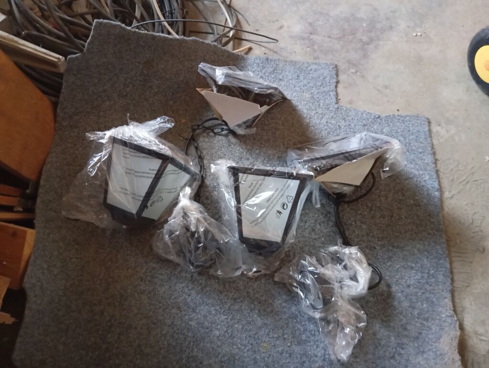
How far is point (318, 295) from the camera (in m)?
1.015
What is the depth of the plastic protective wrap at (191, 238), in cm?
111.5
